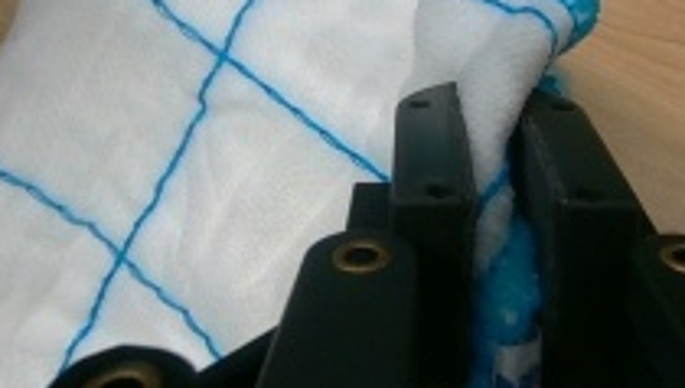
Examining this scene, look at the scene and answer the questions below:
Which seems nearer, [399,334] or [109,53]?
[399,334]

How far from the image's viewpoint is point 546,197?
78 millimetres

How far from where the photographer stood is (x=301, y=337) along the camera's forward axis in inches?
2.46

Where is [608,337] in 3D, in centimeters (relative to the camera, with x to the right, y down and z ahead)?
(2.9, 1.5, 7.6)

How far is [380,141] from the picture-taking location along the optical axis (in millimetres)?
107

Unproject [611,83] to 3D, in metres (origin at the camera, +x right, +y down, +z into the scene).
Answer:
(0.073, -0.030, 0.183)

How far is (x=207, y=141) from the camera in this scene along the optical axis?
0.12 meters

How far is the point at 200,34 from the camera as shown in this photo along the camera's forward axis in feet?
0.40

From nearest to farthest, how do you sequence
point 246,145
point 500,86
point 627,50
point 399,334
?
1. point 399,334
2. point 500,86
3. point 246,145
4. point 627,50

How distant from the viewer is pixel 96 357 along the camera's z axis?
65 mm

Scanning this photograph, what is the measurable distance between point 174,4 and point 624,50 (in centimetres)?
12.5

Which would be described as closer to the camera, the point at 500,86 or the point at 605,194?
the point at 605,194

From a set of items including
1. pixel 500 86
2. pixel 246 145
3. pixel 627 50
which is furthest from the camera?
pixel 627 50

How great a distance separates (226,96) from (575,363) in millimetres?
70

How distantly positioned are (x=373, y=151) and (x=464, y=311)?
1.41 inches

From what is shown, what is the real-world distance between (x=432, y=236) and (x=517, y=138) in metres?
0.03

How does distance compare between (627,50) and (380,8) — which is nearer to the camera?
(380,8)

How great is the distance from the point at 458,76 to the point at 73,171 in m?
0.08

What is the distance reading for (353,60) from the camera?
4.47 inches

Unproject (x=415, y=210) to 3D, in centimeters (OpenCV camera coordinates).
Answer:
(0.8, 0.2, 7.5)

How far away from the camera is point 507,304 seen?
0.08 meters

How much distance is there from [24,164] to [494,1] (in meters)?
0.10

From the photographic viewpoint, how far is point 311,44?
0.380 feet
